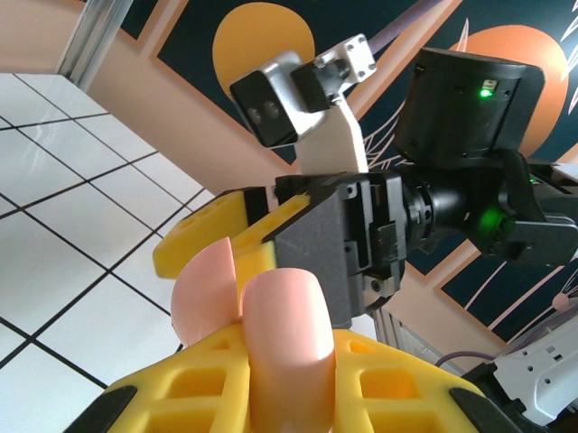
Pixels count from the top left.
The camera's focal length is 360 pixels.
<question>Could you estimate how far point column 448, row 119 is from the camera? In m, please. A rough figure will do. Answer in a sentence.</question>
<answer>Relative to the camera, point column 448, row 119 sits at a depth of 0.20 metres.</answer>
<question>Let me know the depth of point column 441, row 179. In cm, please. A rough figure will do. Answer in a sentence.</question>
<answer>The estimated depth of point column 441, row 179 from the camera is 23 centimetres.</answer>
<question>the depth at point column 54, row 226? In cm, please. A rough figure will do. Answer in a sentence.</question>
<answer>Seen from the camera, point column 54, row 226 lies at a depth of 35 centimetres.</answer>
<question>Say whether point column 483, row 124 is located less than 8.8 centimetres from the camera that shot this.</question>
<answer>No</answer>
